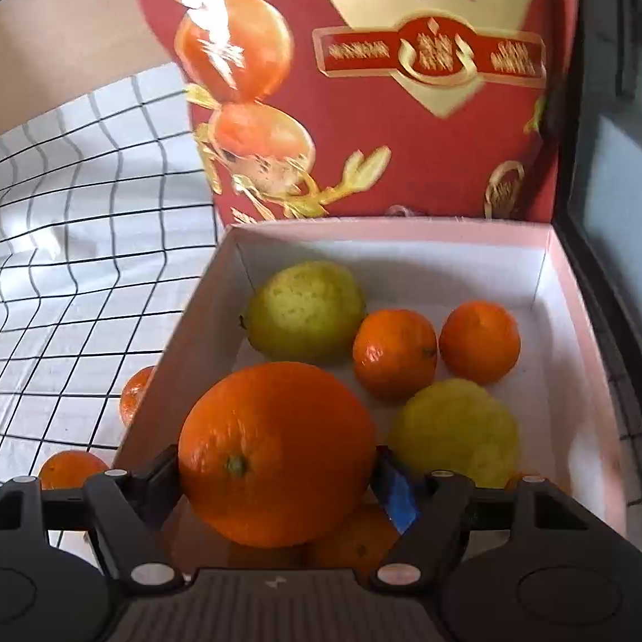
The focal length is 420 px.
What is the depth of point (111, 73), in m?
0.286
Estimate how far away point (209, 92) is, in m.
0.229
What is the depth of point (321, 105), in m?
0.197
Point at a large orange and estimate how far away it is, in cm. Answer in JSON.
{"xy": [276, 446], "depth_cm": 10.7}
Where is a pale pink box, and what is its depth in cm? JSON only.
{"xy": [425, 265], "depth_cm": 23.1}
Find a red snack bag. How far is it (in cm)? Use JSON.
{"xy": [338, 95], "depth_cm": 18.9}
